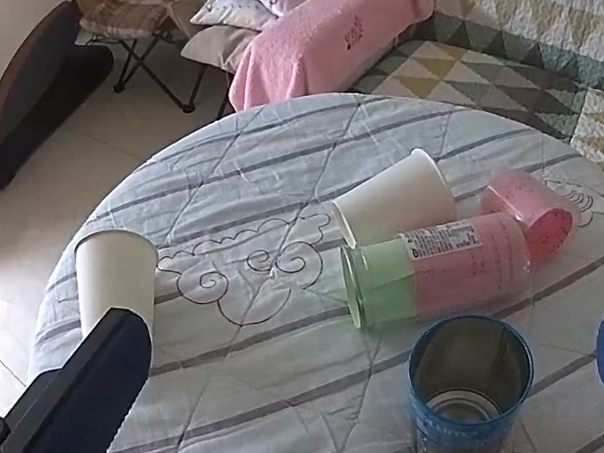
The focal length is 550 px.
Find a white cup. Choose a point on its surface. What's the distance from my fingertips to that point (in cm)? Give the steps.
Where the fingertips would meet: at (368, 297), depth ≈ 13.1 cm
White cup: at (396, 197), depth ≈ 43.8 cm
Forward = object depth - fingertip depth = 43.8 - 13.1 = 30.7 cm
Right of the fingertips ≈ 2.2 cm
Down from the fingertips ≈ -0.1 cm
Straight-line distance = √(forward² + right² + down²) = √(30.7² + 2.2² + (-0.1)²) = 30.8 cm
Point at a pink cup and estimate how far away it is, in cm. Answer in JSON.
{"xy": [527, 202], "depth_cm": 42.5}
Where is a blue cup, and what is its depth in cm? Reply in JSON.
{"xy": [470, 405], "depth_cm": 33.6}
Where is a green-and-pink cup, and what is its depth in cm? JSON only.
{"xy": [438, 281], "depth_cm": 37.4}
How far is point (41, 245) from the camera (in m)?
1.382
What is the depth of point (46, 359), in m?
0.366
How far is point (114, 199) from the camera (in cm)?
50.9
